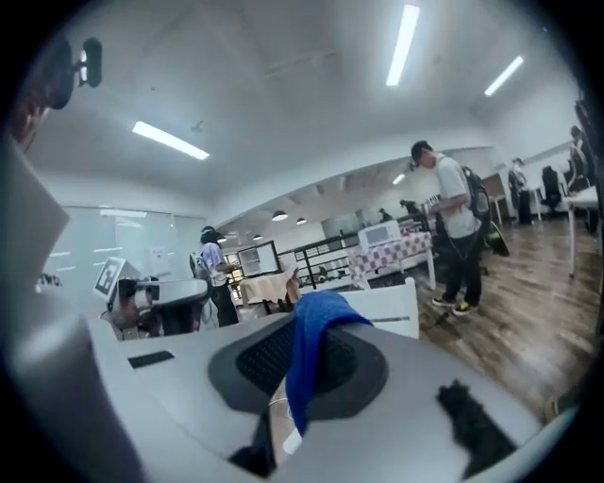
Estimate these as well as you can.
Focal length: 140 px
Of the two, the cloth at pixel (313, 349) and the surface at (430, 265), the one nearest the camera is the cloth at pixel (313, 349).
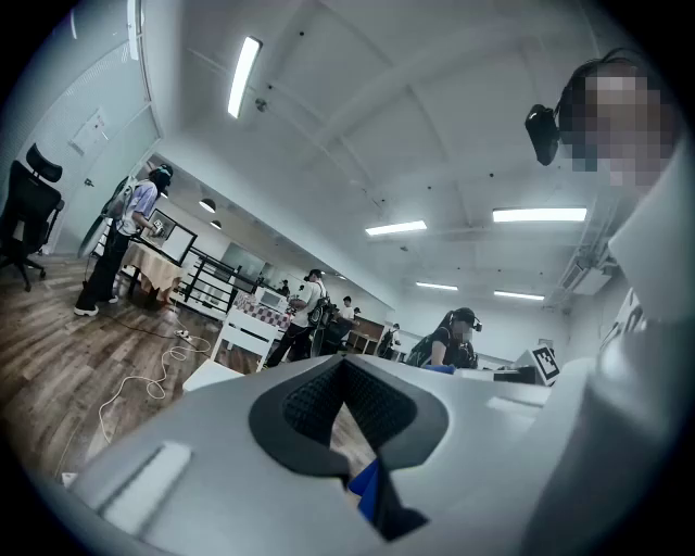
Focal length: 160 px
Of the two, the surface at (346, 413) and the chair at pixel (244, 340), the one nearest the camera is the chair at pixel (244, 340).
